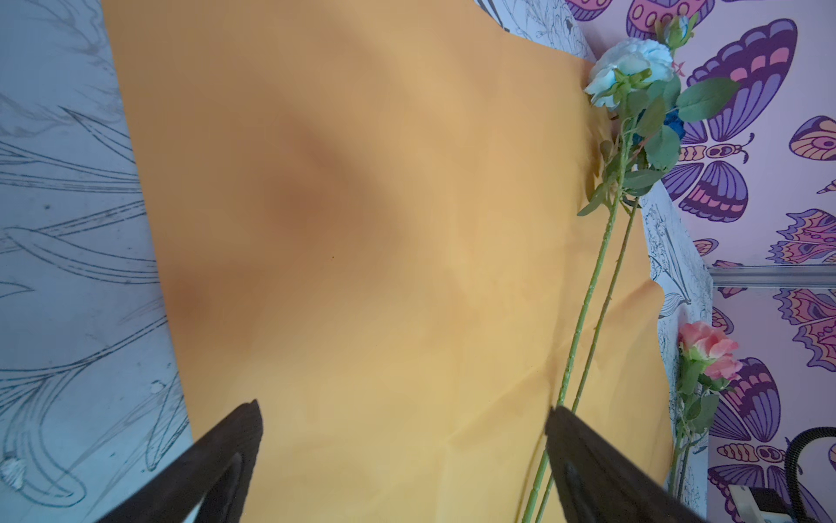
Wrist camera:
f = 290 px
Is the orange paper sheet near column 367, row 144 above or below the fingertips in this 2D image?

In the 2D image, the orange paper sheet near column 367, row 144 is above the fingertips.

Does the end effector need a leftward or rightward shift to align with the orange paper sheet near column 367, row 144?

Left.

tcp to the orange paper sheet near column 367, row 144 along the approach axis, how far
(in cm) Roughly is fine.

Around 13 cm to go.

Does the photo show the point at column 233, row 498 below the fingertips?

Yes.

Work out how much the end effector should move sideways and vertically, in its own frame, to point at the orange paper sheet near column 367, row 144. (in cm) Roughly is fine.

Go 2 cm left and 6 cm up.

